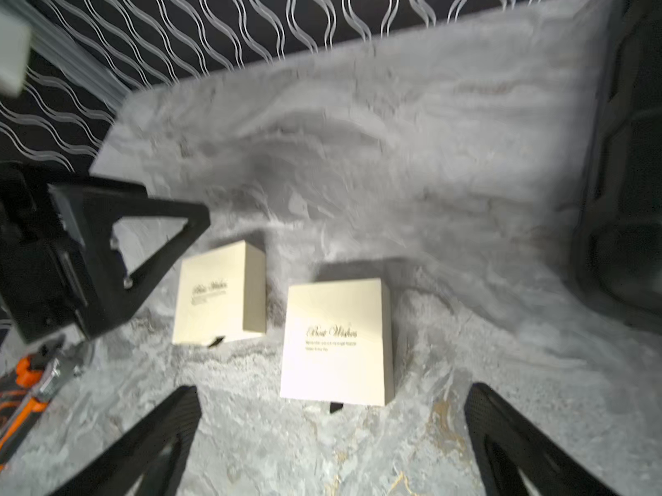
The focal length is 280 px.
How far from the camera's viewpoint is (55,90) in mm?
515

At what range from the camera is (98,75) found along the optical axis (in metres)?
0.531

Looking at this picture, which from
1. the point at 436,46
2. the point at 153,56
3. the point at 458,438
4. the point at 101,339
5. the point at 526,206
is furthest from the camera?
the point at 153,56

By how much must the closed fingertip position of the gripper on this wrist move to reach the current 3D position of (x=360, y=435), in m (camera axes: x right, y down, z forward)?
(0.021, 0.085, 0.119)

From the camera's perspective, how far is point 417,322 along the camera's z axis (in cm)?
22.5

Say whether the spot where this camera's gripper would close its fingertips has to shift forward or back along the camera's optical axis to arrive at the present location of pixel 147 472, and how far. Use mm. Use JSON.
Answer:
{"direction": "back", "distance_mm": 20}

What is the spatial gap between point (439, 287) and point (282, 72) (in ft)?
1.167

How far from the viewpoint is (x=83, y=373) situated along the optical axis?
0.344 m

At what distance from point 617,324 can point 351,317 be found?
0.573 ft

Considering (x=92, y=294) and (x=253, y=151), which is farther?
(x=253, y=151)

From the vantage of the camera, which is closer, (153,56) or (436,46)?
(436,46)

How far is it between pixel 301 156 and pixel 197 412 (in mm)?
279

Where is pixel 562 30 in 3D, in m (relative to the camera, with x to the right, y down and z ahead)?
(0.219, -0.192, 0.254)

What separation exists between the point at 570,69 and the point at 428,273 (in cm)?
21.3

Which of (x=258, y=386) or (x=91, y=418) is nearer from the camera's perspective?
(x=258, y=386)

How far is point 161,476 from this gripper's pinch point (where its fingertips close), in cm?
5.4

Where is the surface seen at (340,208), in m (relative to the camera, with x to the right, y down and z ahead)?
(0.010, -0.038, 0.285)

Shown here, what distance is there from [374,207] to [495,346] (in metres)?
0.148

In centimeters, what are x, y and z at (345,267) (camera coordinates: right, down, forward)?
(1.3, 1.7, 26.3)

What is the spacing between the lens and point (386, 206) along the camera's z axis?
26.7 centimetres

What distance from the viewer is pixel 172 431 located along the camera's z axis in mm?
82

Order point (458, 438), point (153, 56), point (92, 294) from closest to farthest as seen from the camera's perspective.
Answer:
point (92, 294)
point (458, 438)
point (153, 56)

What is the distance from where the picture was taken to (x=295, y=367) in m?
0.215

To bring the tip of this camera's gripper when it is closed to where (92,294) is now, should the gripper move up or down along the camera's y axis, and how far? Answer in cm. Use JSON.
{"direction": "up", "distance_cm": 2.4}

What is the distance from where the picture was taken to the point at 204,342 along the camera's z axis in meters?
0.263

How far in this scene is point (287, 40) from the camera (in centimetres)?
39.8

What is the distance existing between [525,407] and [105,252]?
0.910 feet
